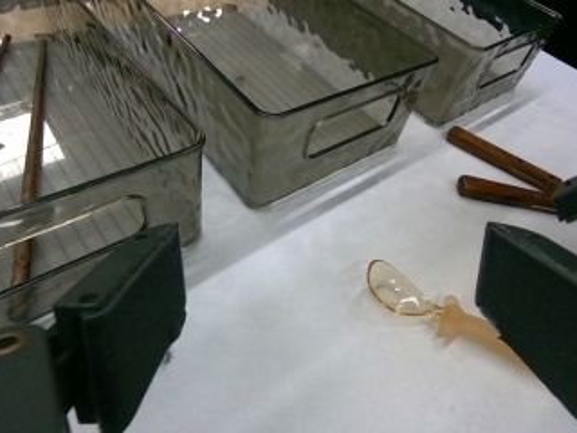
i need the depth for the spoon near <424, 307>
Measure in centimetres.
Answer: 22.9 cm
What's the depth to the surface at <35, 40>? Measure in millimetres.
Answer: 332 mm
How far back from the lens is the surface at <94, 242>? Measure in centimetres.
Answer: 22.1 cm
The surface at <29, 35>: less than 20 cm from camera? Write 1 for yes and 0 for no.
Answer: 0
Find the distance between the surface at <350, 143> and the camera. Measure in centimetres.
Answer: 26.8 cm
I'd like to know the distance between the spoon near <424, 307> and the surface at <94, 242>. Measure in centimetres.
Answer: 19.3 cm
